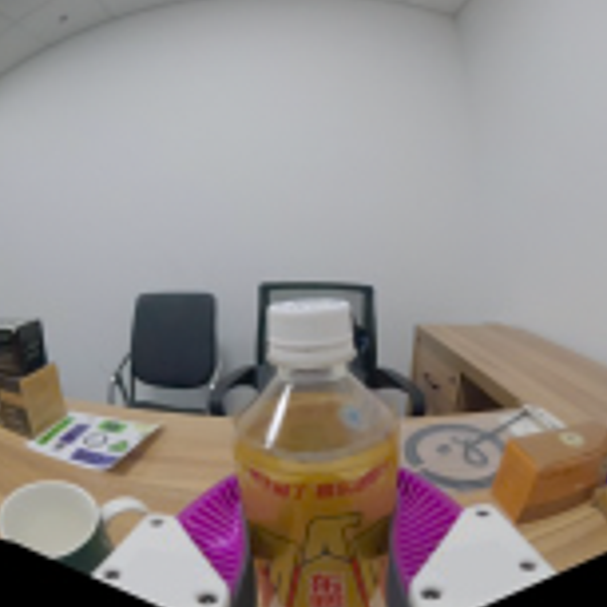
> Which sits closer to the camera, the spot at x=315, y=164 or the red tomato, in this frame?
not in view
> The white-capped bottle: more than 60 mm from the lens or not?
yes
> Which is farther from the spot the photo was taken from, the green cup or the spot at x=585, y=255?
the spot at x=585, y=255
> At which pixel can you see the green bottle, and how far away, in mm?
not in the image
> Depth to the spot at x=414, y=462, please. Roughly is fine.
387 mm
